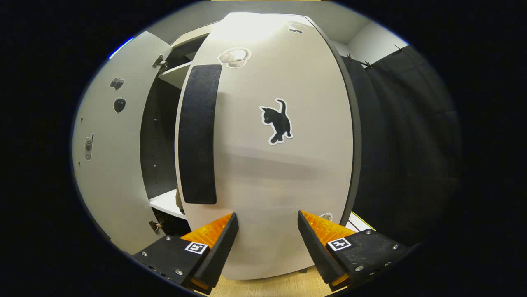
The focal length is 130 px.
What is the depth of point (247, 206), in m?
0.142
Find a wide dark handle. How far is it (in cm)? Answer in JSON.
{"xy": [199, 131], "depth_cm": 11.4}
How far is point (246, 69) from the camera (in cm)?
13.4
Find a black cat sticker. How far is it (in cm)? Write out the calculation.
Pixel: (278, 121)
Opposite edges: (263, 124), (289, 118)
Apparent span = sqrt((289 - 263)**2 + (124 - 118)**2) = 27 px
True span ~ 2.9 cm
Depth = focal length * true span / apparent span = 130 * 2.9 / 27 = 14.0 cm
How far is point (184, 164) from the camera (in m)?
0.112
